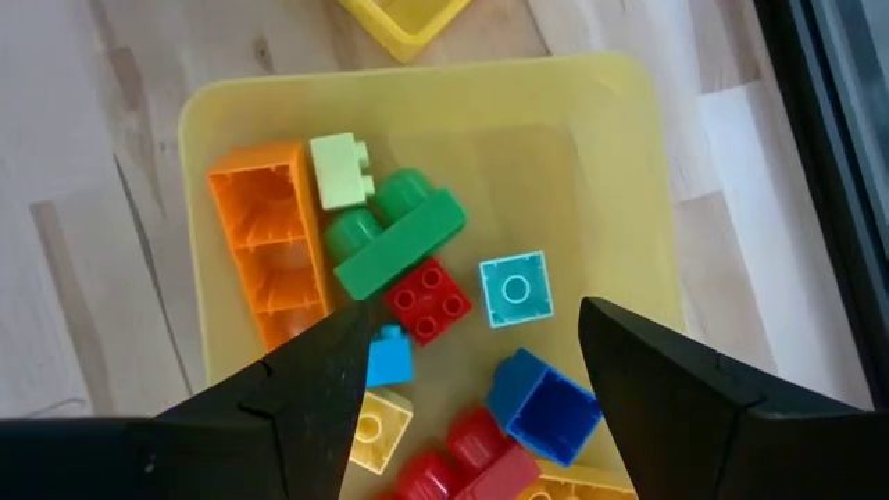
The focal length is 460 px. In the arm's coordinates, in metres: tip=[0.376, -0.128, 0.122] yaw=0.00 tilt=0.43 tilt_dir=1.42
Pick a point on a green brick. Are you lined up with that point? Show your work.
Green brick: at (399, 239)
Going straight down, the gripper lands at: (449, 304)
Offset right in the image ≈ -0.023 m
Offset up in the image ≈ 0.029 m
Image right, in the arm's axes = (cos(yaw), sin(yaw)) = (cos(0.00), sin(0.00)) = (1.000, 0.000)
Image up, in the arm's axes = (-sin(yaw), cos(yaw)) = (0.000, 1.000)
Move = offset right × image right + offset up × image up = -0.023 × (1.000, 0.000) + 0.029 × (0.000, 1.000) = (-0.023, 0.029) m
New position = tip + move = (0.376, -0.128) + (-0.023, 0.029) = (0.353, -0.099) m
Length of the move = √((-0.023)² + 0.029²) = 0.037 m
Lined up (within 0.02 m)? 0.037 ≥ 0.02, so no
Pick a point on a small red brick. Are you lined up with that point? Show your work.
Small red brick: at (427, 297)
Going straight down, the gripper lands at: (449, 304)
Offset right in the image ≈ -0.010 m
Offset up in the image ≈ 0.003 m
Image right, in the arm's axes = (cos(yaw), sin(yaw)) = (cos(0.00), sin(0.00)) = (1.000, 0.000)
Image up, in the arm's axes = (-sin(yaw), cos(yaw)) = (0.000, 1.000)
Move = offset right × image right + offset up × image up = -0.010 × (1.000, 0.000) + 0.003 × (0.000, 1.000) = (-0.010, 0.003) m
New position = tip + move = (0.376, -0.128) + (-0.010, 0.003) = (0.366, -0.125) m
Length of the move = √((-0.010)² + 0.003²) = 0.010 m
Lined up (within 0.02 m)? 0.010 < 0.02, so yes
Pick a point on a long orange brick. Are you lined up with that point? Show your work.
Long orange brick: at (260, 238)
Going straight down, the gripper lands at: (449, 304)
Offset right in the image ≈ -0.078 m
Offset up in the image ≈ 0.028 m
Image right, in the arm's axes = (cos(yaw), sin(yaw)) = (cos(0.00), sin(0.00)) = (1.000, 0.000)
Image up, in the arm's axes = (-sin(yaw), cos(yaw)) = (0.000, 1.000)
Move = offset right × image right + offset up × image up = -0.078 × (1.000, 0.000) + 0.028 × (0.000, 1.000) = (-0.078, 0.028) m
New position = tip + move = (0.376, -0.128) + (-0.078, 0.028) = (0.298, -0.100) m
Length of the move = √((-0.078)² + 0.028²) = 0.083 m
Lined up (within 0.02 m)? 0.083 ≥ 0.02, so no
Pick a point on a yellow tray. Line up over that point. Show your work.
Yellow tray: at (628, 84)
Going straight down, the gripper lands at: (449, 304)
Offset right in the image ≈ 0.075 m
Offset up in the image ≈ 0.095 m
Image right, in the arm's axes = (cos(yaw), sin(yaw)) = (cos(0.00), sin(0.00)) = (1.000, 0.000)
Image up, in the arm's axes = (-sin(yaw), cos(yaw)) = (0.000, 1.000)
Move = offset right × image right + offset up × image up = 0.075 × (1.000, 0.000) + 0.095 × (0.000, 1.000) = (0.075, 0.095) m
New position = tip + move = (0.376, -0.128) + (0.075, 0.095) = (0.451, -0.033) m
Length of the move = √(0.075² + 0.095²) = 0.121 m
Lined up to begin with (within 0.02 m)? 0.121 ≥ 0.02, so no
